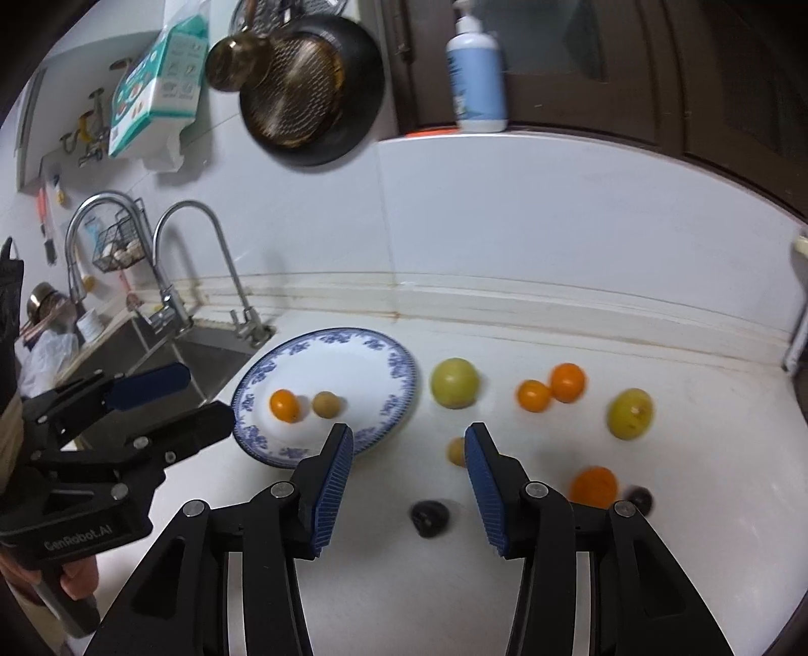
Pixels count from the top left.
**If the bigger orange fruit @ (594, 486) stays put, which way does the big yellow-green round fruit @ (455, 382) go to reach it, right or left?**
right

**Given that the steel sink @ (167, 353) won't move, must the dark round pan @ (308, 96) go left or right to reach it?**
left

**Moving the steel sink @ (167, 353) toward the small tan round fruit @ (326, 404): is that a move to the left or to the right in this view?**
right

